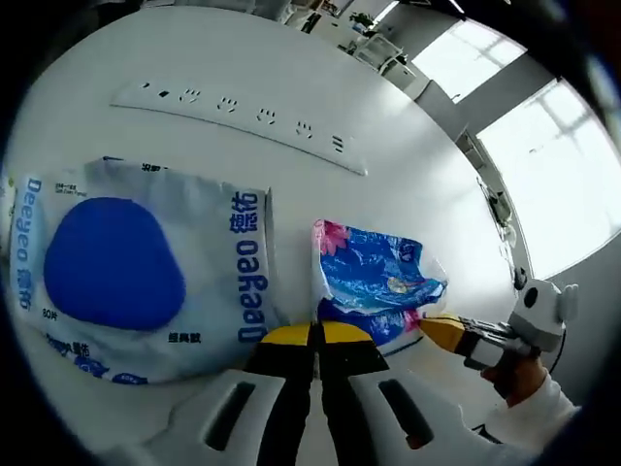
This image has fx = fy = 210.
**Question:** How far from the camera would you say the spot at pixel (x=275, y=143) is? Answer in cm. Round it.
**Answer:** The depth is 17 cm.

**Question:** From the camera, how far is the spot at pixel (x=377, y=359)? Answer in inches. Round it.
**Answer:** Roughly 3 in from the viewpoint.

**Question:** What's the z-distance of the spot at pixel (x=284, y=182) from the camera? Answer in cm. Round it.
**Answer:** The depth is 16 cm.

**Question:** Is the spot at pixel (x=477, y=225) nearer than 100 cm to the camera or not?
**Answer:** Yes.

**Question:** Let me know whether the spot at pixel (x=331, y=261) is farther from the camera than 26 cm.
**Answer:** No.

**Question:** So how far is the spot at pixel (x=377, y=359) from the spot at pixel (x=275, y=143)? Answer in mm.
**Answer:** I'd say 178 mm.

